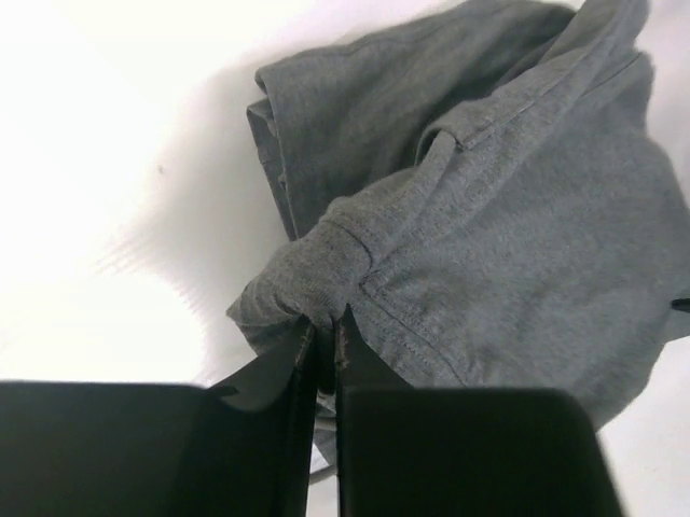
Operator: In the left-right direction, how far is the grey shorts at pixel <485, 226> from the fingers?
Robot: 3 inches right
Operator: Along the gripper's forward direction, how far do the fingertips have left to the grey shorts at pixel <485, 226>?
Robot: about 3 inches
